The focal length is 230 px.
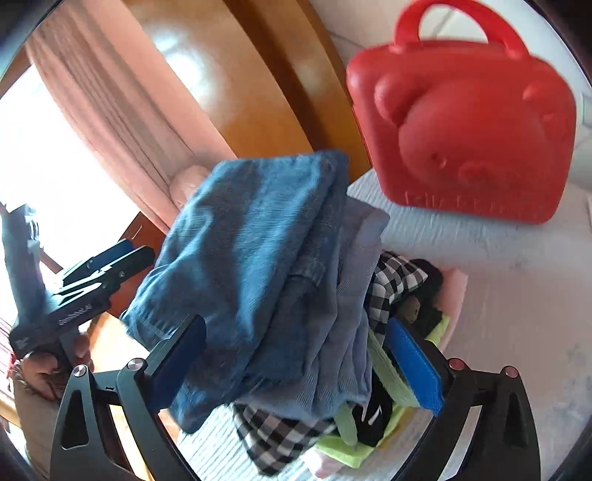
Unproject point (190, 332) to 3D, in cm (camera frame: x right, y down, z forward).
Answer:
(-4.6, 3.7, 9.3)

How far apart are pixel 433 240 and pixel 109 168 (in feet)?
4.627

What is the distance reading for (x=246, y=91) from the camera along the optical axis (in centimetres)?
45.4

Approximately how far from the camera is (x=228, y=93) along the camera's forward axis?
475mm

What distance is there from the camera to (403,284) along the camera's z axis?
17.0 cm

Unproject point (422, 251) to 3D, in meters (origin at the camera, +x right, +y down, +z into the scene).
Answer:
(0.183, 0.002, 0.286)

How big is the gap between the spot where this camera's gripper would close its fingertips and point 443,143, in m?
0.227

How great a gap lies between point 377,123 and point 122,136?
1319 mm

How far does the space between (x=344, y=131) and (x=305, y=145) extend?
10.7cm

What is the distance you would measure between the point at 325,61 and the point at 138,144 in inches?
44.87

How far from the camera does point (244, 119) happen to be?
0.545 m

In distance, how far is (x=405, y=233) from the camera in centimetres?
31.7

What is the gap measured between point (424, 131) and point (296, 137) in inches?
15.41

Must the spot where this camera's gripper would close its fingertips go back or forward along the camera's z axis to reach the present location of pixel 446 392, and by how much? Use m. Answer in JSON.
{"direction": "back", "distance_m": 0.076}

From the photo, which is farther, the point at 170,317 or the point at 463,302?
the point at 463,302

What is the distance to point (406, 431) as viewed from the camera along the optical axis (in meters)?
0.163

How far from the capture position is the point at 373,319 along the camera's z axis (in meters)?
0.152

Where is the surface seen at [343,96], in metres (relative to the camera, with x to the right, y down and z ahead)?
(0.113, -0.338, 0.413)

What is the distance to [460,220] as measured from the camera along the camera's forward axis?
0.279 metres

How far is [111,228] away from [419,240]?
67.25 inches

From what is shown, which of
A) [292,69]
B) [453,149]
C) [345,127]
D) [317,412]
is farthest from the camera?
[345,127]

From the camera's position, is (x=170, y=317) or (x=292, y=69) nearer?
(x=170, y=317)

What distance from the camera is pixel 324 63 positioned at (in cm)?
35.8

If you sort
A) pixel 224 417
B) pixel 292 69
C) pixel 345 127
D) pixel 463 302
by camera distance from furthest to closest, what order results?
pixel 345 127 > pixel 292 69 > pixel 224 417 > pixel 463 302

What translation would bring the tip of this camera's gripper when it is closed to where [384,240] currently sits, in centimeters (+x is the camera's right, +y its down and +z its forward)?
(13.9, -5.1, 19.9)

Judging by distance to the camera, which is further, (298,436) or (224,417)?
(224,417)

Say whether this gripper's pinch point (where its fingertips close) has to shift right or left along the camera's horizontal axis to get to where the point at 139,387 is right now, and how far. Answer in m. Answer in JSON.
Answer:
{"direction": "left", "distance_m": 0.051}
